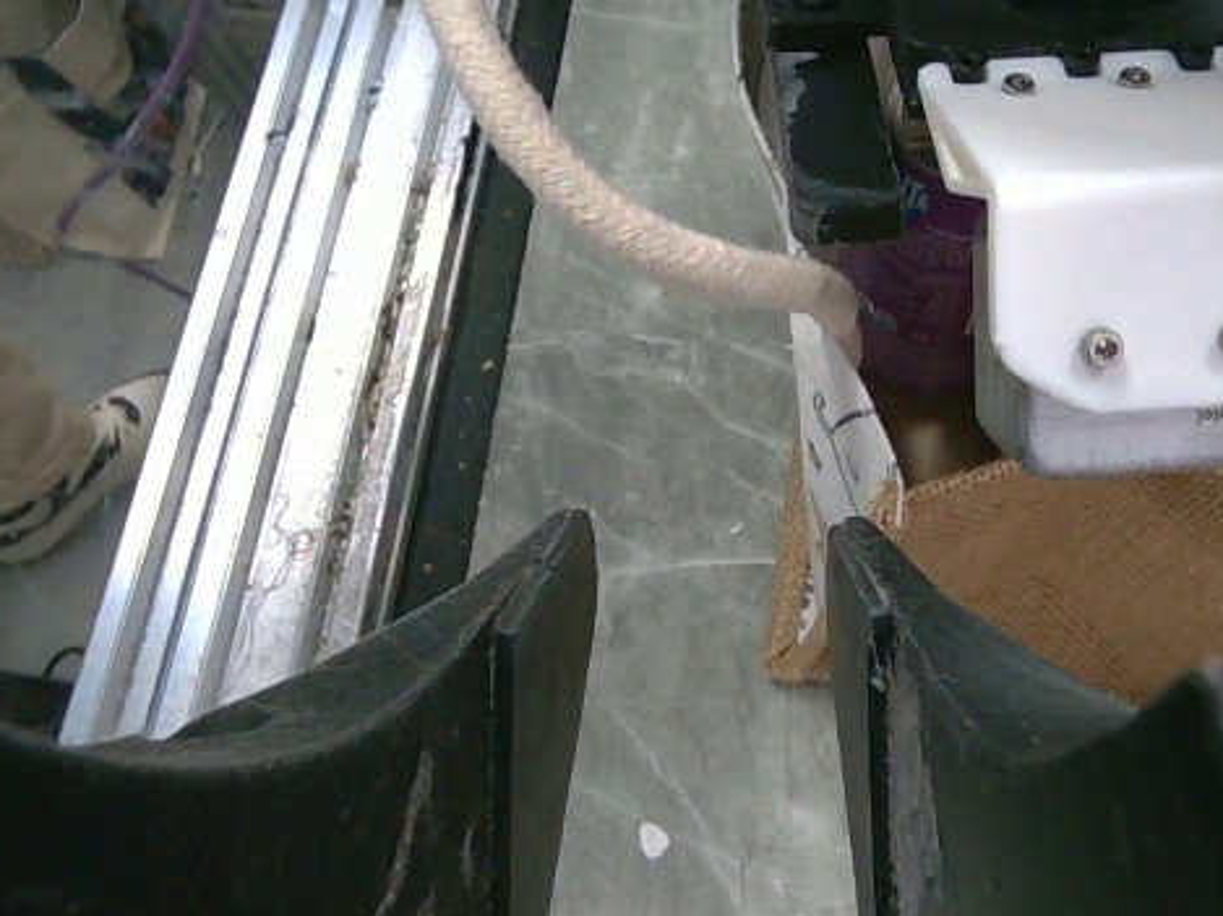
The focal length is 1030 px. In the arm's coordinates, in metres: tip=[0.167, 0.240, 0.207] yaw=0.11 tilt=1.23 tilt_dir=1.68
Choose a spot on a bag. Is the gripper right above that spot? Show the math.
Bag: pixel (1133, 580)
Spot straight below the gripper: (735, 671)
Offset right in the image ≈ 0.096 m
Offset up in the image ≈ 0.011 m
Image right, in the arm's axes = (cos(yaw), sin(yaw)) = (cos(0.11), sin(0.11)) = (0.994, 0.110)
Image up, in the arm's axes = (-sin(yaw), cos(yaw)) = (-0.110, 0.994)
Move = offset right · image right + offset up · image up = 0.096 · (0.994, 0.110) + 0.011 · (-0.110, 0.994) = (0.094, 0.021) m
Goal = tip + move = (0.167, 0.240) + (0.094, 0.021) = (0.261, 0.261) m
Distance to move = √(0.094² + 0.021²) = 0.096 m
Lined up (within 0.02 m)? 0.096 ≥ 0.02, so no
